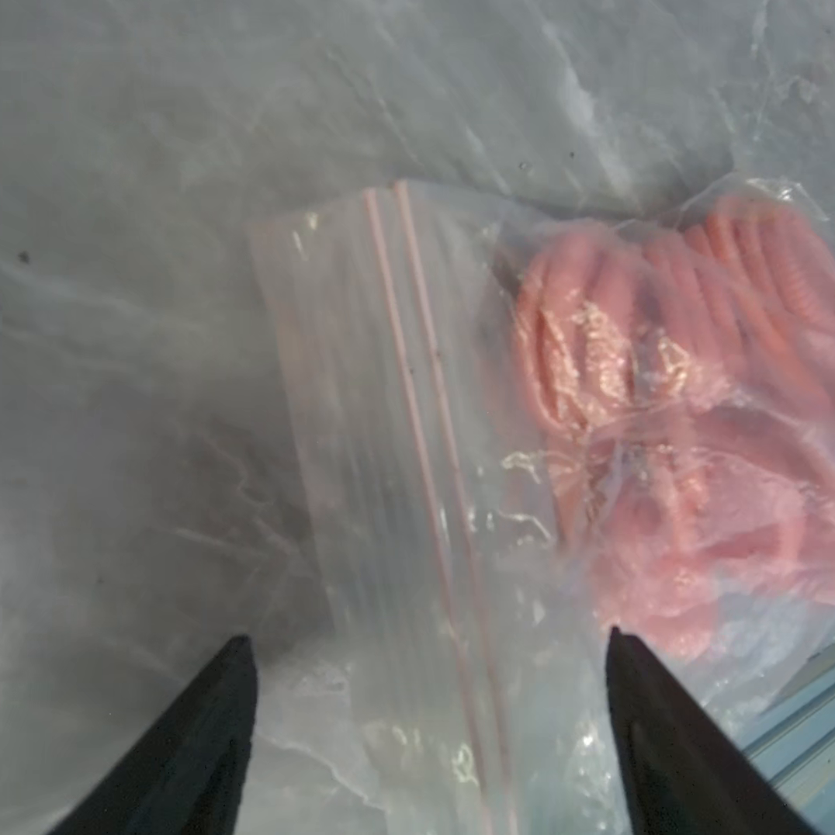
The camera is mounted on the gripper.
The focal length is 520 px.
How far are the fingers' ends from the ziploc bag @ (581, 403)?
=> 5.3 centimeters.
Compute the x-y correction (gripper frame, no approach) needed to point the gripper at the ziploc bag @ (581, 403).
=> Right by 2.8 centimeters, then up by 3.7 centimeters.
